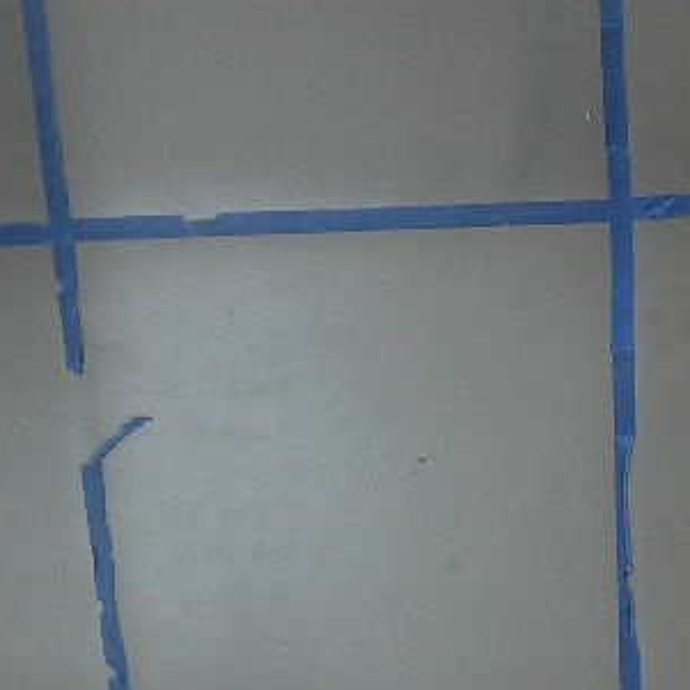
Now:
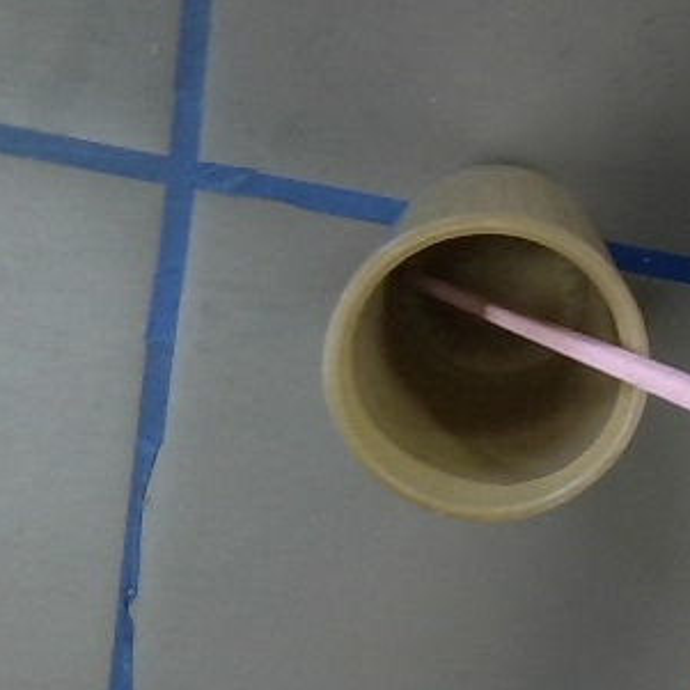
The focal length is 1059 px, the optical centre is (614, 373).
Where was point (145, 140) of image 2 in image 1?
[590, 191]
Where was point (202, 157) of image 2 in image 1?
[635, 193]
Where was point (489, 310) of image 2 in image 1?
out of view
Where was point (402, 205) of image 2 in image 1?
out of view
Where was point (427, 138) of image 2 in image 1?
out of view
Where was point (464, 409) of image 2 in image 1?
out of view
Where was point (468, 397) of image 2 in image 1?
out of view
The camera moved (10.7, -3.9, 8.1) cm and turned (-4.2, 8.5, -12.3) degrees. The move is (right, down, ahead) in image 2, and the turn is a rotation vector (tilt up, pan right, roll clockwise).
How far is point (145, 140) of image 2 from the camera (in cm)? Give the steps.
Match in image 1: (590, 191)
Lens distortion: small
With the camera's turn undone = (590, 191) rotated by (4.2, -8.5, 12.3) degrees = (480, 90)
Disparity in x = 480 − 145 = 335 px
Pixels from centre = 480 − 614 = -134 px
Depth = (focal length × move right − pixels from centre × move ahead) ÷ disparity = (1059 × 10.7 − (-134) × 8.1) ÷ 335 = (11331.3 − (-1085.4)) ÷ 335 = 12416.7 ÷ 335 = 37.1 cm
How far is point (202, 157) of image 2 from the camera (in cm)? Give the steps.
Match in image 1: (635, 193)
Lens distortion: small
With the camera's turn undone = (635, 193) rotated by (4.2, -8.5, 12.3) degrees = (525, 103)
Disparity in x = 525 − 202 = 323 px
Pixels from centre = 525 − 614 = -89 px
Depth = (focal length × move right − pixels from centre × move ahead) ÷ disparity = (1059 × 10.7 − (-89) × 8.1) ÷ 323 = (11331.3 − (-720.9)) ÷ 323 = 12052.2 ÷ 323 = 37.3 cm
